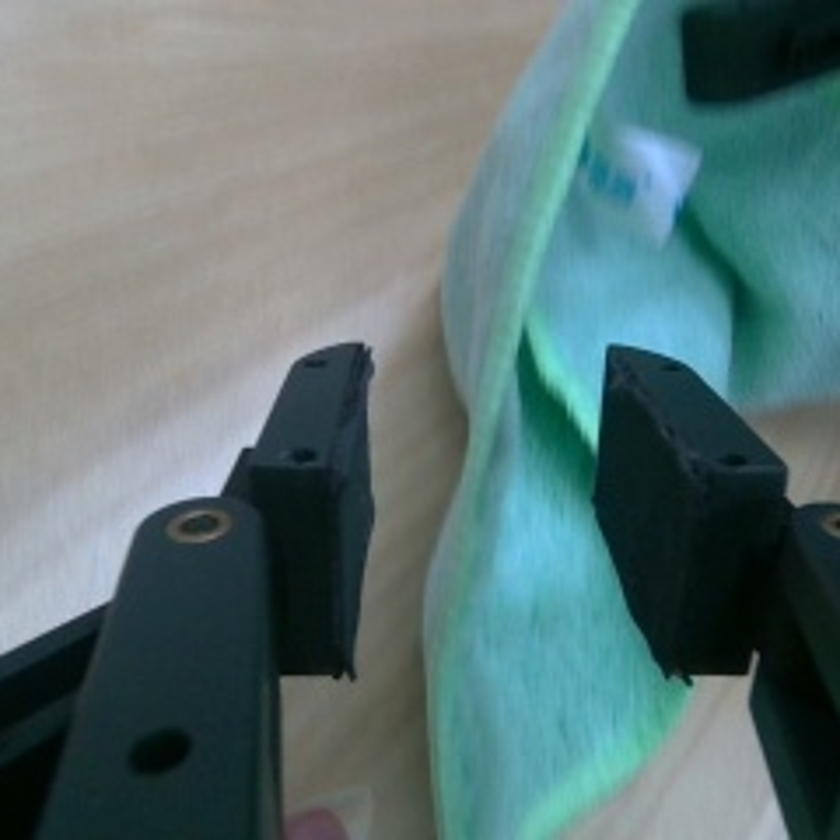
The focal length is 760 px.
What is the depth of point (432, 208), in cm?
21.2
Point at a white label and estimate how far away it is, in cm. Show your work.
Location: (642, 166)
Edge pixels: (617, 208), (655, 133)
Span in pixels = sqrt((655 - 617)**2 + (208 - 133)**2) = 84 px
True span ~ 1.8 cm
Distance = focal length * true span / span in pixels = 760 * 1.8 / 84 = 16.3 cm
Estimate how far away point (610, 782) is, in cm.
14.4
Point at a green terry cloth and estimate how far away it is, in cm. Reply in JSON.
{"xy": [806, 288], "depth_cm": 19.1}
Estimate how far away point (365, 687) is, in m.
0.143
